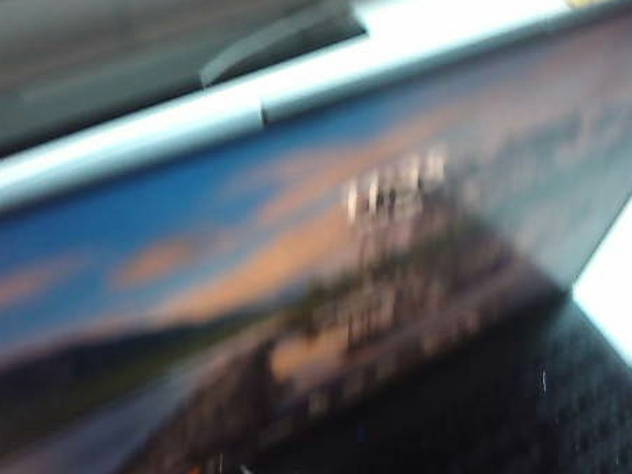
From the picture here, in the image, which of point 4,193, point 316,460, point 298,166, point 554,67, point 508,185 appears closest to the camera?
point 4,193

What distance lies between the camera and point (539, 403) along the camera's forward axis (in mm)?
369

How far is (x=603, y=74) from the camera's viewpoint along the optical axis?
215 mm

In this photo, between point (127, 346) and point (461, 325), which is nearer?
point (127, 346)

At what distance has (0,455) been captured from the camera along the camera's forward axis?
7.51 inches

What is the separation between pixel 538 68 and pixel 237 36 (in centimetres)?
38.9

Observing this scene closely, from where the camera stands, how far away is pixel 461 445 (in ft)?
1.151

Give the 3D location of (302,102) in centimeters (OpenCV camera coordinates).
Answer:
(-0.3, -3.1, 14.8)

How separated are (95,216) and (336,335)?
5.46 inches

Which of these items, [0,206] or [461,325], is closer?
[0,206]

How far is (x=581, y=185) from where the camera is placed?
0.282 m

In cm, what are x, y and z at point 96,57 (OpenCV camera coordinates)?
(-16.7, -13.7, 50.8)

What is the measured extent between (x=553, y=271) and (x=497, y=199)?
0.461 feet

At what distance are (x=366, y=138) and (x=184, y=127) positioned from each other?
0.052 m

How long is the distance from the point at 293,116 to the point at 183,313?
0.071 metres

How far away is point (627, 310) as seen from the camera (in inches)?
17.08

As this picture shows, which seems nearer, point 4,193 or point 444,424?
point 4,193

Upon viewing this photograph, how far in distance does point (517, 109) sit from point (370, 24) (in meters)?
0.395

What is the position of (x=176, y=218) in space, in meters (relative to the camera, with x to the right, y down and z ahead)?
(-0.033, -0.004, 0.154)

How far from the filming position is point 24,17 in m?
0.475

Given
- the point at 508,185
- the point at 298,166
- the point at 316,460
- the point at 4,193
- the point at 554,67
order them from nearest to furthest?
the point at 4,193 → the point at 298,166 → the point at 554,67 → the point at 508,185 → the point at 316,460

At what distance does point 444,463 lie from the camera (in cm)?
34.5

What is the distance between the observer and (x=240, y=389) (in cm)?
24.7
